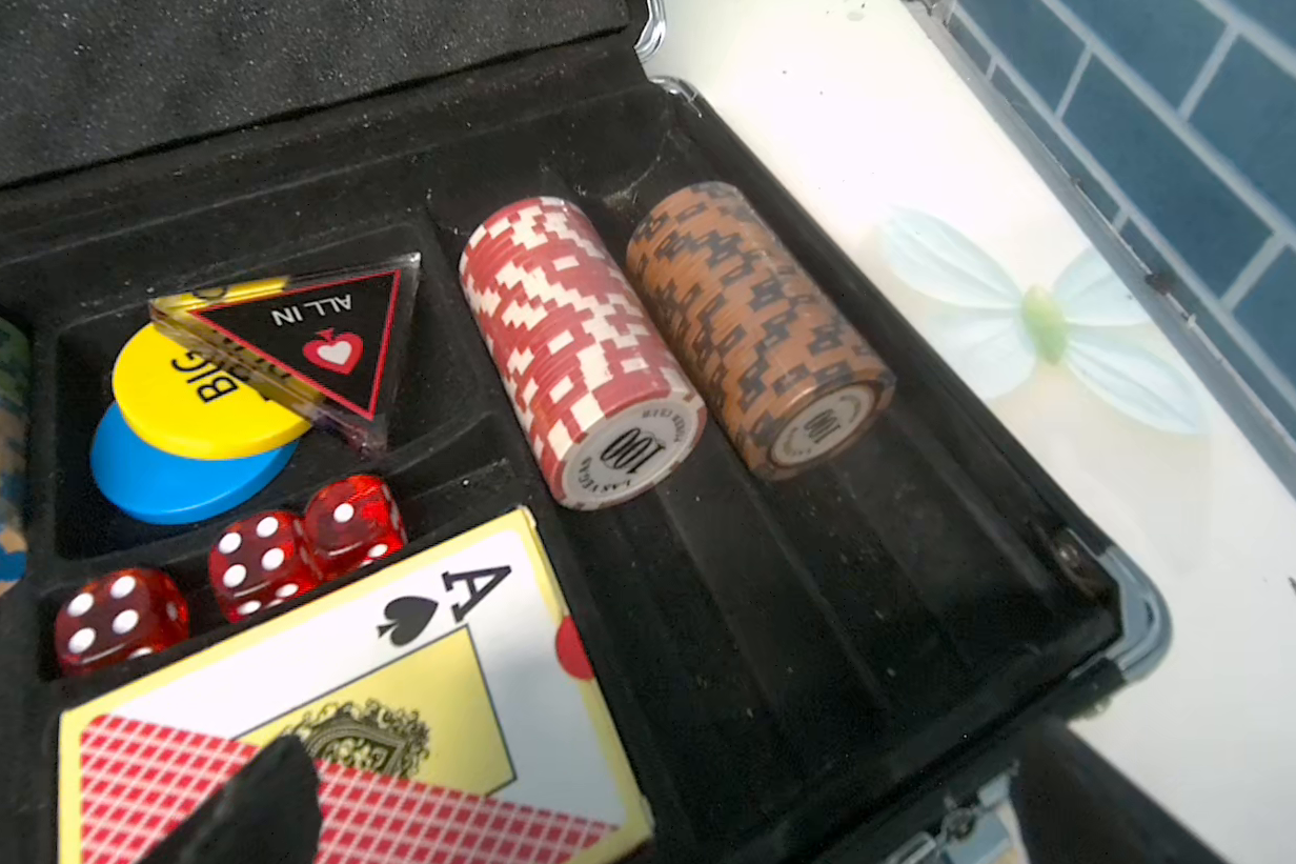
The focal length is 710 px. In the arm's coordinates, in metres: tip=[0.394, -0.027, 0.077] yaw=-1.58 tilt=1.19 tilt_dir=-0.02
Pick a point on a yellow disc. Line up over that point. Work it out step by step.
Yellow disc: at (193, 409)
Where the gripper would land: (638, 801)
Gap right in the image ≈ -0.113 m
Gap up in the image ≈ 0.080 m
Image right, in the arm's axes = (cos(yaw), sin(yaw)) = (cos(-1.58), sin(-1.58)) = (-0.009, -1.000)
Image up, in the arm's axes = (-sin(yaw), cos(yaw)) = (1.000, -0.009)
Move = gap right × image right + gap up × image up = -0.113 × (-0.009, -1.000) + 0.080 × (1.000, -0.009) = (0.081, 0.112) m
New position = tip + move = (0.394, -0.027) + (0.081, 0.112) = (0.475, 0.085) m
Length of the move = √(0.081² + 0.112²) = 0.138 m
Already lined up (within 0.02 m)? 0.138 ≥ 0.02, so no
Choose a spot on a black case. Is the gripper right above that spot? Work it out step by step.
Black case: at (838, 624)
Where the gripper would land: (638, 801)
Gap right in the image ≈ 0.046 m
Gap up in the image ≈ 0.036 m
Image right, in the arm's axes = (cos(yaw), sin(yaw)) = (cos(-1.58), sin(-1.58)) = (-0.009, -1.000)
Image up, in the arm's axes = (-sin(yaw), cos(yaw)) = (1.000, -0.009)
Move = gap right × image right + gap up × image up = 0.046 × (-0.009, -1.000) + 0.036 × (1.000, -0.009) = (0.036, -0.046) m
New position = tip + move = (0.394, -0.027) + (0.036, -0.046) = (0.430, -0.073) m
Length of the move = √(0.036² + (-0.046)²) = 0.058 m
Lined up (within 0.02 m)? 0.058 ≥ 0.02, so no
